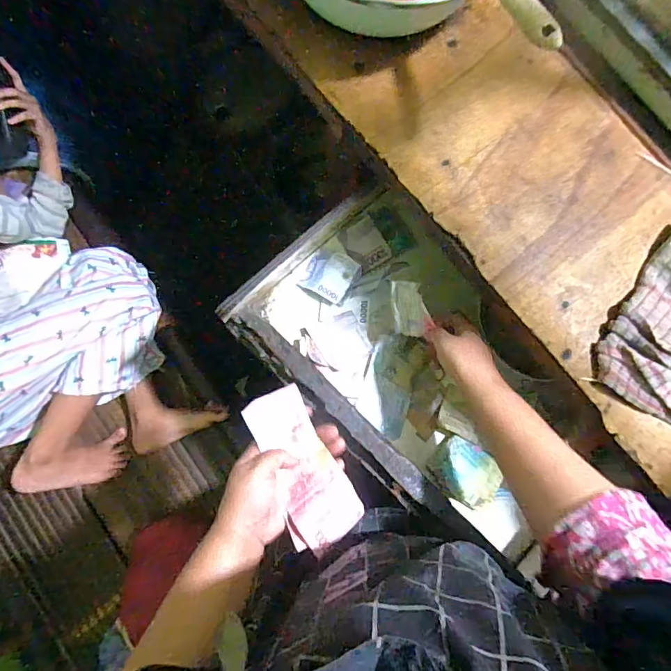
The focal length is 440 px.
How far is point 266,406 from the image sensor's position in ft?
1.503

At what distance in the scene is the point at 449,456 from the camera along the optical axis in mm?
548

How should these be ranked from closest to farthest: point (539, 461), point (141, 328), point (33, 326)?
point (539, 461)
point (33, 326)
point (141, 328)

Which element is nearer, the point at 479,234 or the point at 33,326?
the point at 479,234

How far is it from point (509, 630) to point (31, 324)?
0.778m

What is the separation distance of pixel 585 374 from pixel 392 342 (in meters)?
0.221

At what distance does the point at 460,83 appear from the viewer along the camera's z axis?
1.555ft

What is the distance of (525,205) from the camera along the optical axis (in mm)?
450

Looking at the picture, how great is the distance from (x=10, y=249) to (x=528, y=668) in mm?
998

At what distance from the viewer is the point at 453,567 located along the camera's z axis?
1.011 ft

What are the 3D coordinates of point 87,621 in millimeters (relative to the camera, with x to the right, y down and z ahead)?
(-459, 529, 822)

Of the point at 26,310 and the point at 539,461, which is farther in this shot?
the point at 26,310

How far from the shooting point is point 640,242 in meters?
0.454

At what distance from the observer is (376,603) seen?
24.4 cm

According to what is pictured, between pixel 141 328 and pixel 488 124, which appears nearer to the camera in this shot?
pixel 488 124

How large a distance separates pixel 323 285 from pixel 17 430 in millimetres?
646

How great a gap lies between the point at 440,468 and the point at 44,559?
2.748ft

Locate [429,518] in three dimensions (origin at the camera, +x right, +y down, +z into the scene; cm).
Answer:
(10.3, 20.0, 48.7)

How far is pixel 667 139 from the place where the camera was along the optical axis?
46.7 cm

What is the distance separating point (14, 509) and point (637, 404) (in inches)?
41.77

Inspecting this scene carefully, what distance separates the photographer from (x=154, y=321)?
825 mm

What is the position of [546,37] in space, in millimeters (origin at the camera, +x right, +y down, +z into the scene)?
(157, -221, 331)

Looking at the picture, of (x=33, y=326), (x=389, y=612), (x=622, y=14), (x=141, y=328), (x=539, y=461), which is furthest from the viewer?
(x=141, y=328)
